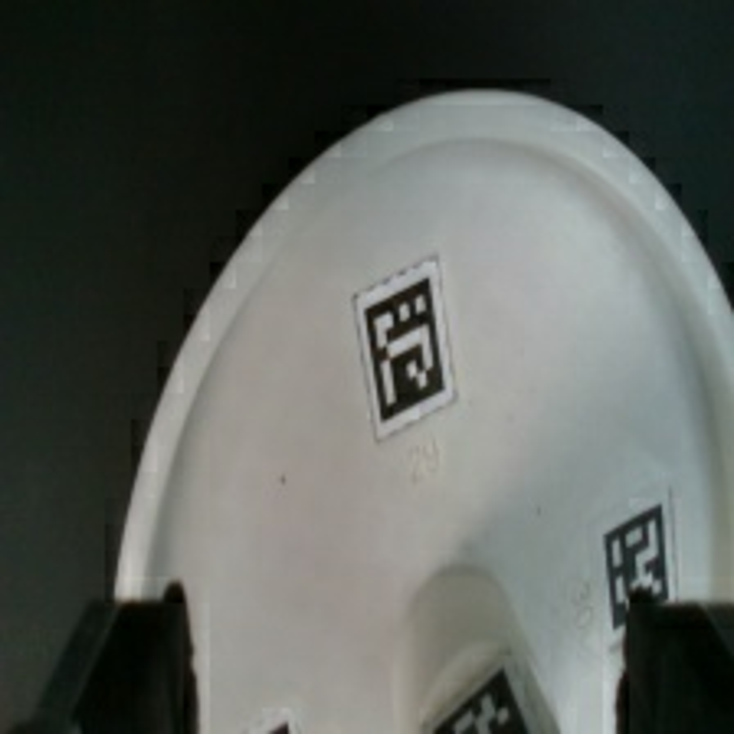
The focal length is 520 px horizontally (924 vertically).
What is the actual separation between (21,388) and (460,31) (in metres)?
0.137

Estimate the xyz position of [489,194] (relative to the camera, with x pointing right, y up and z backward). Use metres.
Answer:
(0.034, 0.027, -0.151)

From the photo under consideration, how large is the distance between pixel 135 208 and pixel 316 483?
0.220 feet

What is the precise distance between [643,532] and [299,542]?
112mm

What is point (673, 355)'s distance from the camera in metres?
0.164

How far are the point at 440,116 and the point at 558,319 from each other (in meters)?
0.054

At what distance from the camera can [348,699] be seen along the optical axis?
0.164 metres

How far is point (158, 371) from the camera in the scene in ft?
0.492

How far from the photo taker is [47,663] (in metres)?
0.155

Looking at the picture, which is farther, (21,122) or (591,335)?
(591,335)

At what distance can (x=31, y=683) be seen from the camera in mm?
154

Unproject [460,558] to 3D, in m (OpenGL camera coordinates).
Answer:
(0.028, -0.035, -0.164)

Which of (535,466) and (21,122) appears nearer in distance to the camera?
(21,122)

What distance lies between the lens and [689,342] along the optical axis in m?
0.163

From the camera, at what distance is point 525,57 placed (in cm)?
15.3

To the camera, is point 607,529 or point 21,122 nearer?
point 21,122

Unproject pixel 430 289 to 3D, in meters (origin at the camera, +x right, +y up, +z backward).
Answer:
(0.017, 0.012, -0.153)

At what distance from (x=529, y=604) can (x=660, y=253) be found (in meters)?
0.073

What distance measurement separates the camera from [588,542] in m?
0.169

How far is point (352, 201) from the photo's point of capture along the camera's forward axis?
5.76 inches

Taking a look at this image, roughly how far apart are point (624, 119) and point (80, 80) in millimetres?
157
